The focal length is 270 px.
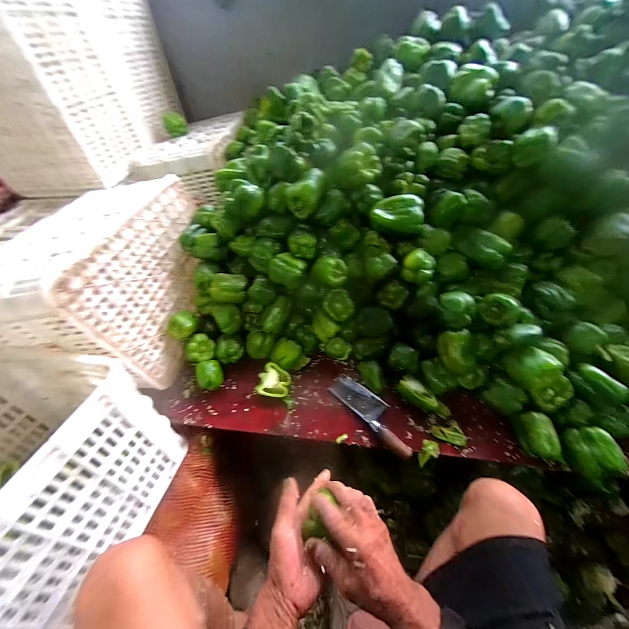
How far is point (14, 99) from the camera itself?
0.675 meters

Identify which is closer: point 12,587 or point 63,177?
point 12,587

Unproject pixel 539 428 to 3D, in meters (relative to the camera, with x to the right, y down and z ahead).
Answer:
(0.442, 0.223, 0.523)

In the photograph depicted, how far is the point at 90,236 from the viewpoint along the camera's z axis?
519mm

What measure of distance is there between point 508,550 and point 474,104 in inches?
34.97

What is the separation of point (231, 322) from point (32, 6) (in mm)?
842

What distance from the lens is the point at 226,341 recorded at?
665mm

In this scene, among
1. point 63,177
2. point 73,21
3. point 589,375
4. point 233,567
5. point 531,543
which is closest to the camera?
point 531,543

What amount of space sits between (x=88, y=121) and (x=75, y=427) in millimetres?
844

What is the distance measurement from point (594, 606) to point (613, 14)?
1.294m

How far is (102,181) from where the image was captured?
802 millimetres

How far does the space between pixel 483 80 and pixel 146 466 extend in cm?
110.1

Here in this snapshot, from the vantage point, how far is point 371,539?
0.341 m

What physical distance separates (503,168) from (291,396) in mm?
728

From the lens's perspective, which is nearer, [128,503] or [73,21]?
[128,503]

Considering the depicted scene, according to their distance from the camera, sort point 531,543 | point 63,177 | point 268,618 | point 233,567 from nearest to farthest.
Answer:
point 268,618 → point 531,543 → point 233,567 → point 63,177

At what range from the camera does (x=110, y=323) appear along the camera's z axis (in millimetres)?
508

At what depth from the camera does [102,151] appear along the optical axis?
0.788 m

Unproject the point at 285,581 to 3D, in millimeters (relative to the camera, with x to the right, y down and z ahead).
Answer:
(-35, 323, 321)

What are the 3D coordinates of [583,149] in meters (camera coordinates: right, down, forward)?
(0.572, -0.351, 0.565)

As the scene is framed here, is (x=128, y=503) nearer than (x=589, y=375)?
Yes

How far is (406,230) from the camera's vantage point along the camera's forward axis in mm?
618

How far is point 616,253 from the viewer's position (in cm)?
56.6
